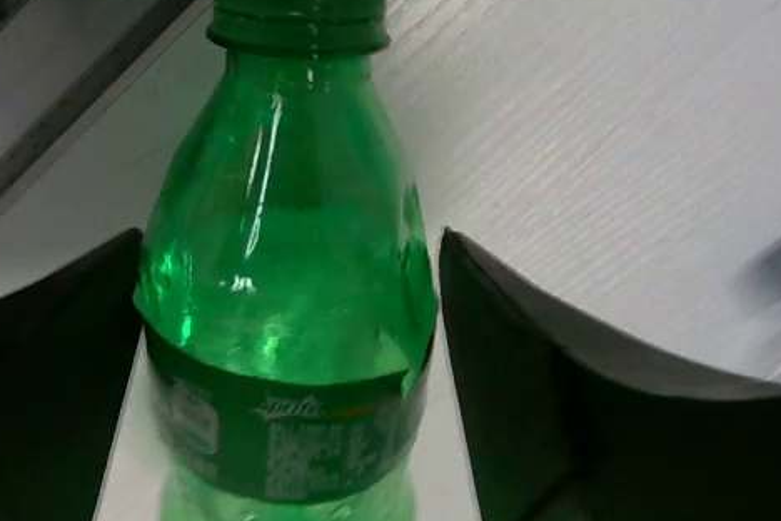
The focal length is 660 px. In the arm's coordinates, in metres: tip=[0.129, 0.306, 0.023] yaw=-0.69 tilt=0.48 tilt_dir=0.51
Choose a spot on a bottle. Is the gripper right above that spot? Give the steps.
Bottle: at (284, 296)
Going straight down, the gripper lands at: (293, 244)
Error right in the picture ≈ -0.007 m
Error up in the picture ≈ 0.015 m (as if seen from straight overhead; perspective puts the point's pixel below the landing spot)
Picture right, in the arm's axes = (cos(yaw), sin(yaw)) = (cos(-0.69), sin(-0.69)) = (0.771, -0.637)
Picture up, in the arm's axes = (-sin(yaw), cos(yaw)) = (0.637, 0.771)
Move = error right × picture right + error up × picture up = -0.007 × (0.771, -0.637) + 0.015 × (0.637, 0.771) = (0.004, 0.016) m
New position = tip + move = (0.129, 0.306) + (0.004, 0.016) = (0.133, 0.322) m
Distance to move = √(0.004² + 0.016²) = 0.016 m
Lined up (within 0.02 m)? 0.016 < 0.02, so yes
